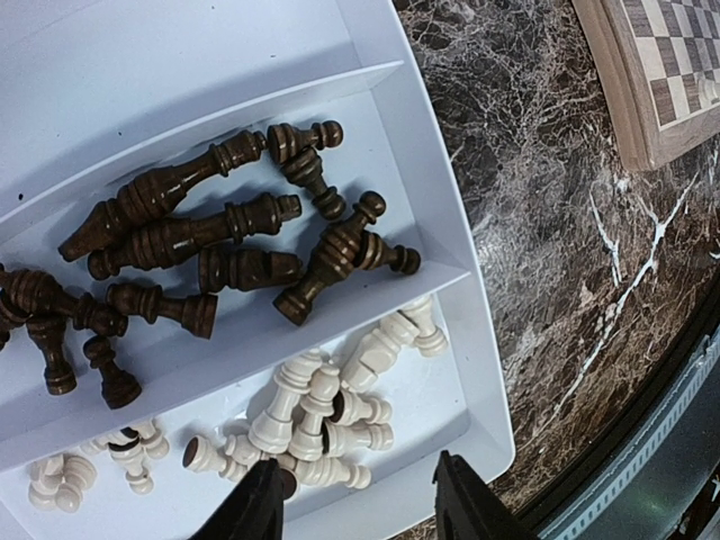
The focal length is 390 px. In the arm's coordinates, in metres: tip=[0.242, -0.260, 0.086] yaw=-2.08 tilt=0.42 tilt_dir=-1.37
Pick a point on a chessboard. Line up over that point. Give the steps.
Chessboard: at (650, 95)
Spot straight below the gripper: (309, 388)
Error right in the image ≈ 0.212 m
Error up in the image ≈ 0.147 m
Image right, in the arm's axes = (cos(yaw), sin(yaw)) = (cos(-2.08), sin(-2.08)) = (-0.487, -0.873)
Image up, in the arm's axes = (-sin(yaw), cos(yaw)) = (0.873, -0.487)
Move = error right × image right + error up × image up = 0.212 × (-0.487, -0.873) + 0.147 × (0.873, -0.487) = (0.025, -0.257) m
New position = tip + move = (0.242, -0.260) + (0.025, -0.257) = (0.267, -0.517) m
Distance to move = √(0.025² + (-0.257)²) = 0.258 m
Lined up already (within 0.02 m)? 0.258 ≥ 0.02, so no
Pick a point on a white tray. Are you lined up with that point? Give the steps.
White tray: at (165, 73)
Spot straight below the gripper: (309, 388)
Error right in the image ≈ -0.052 m
Error up in the image ≈ 0.126 m
Image right, in the arm's axes = (cos(yaw), sin(yaw)) = (cos(-2.08), sin(-2.08)) = (-0.487, -0.873)
Image up, in the arm's axes = (-sin(yaw), cos(yaw)) = (0.873, -0.487)
Move = error right × image right + error up × image up = -0.052 × (-0.487, -0.873) + 0.126 × (0.873, -0.487) = (0.135, -0.016) m
New position = tip + move = (0.242, -0.260) + (0.135, -0.016) = (0.377, -0.276) m
Distance to move = √(0.135² + (-0.016)²) = 0.136 m
Lined up (within 0.02 m)? 0.136 ≥ 0.02, so no
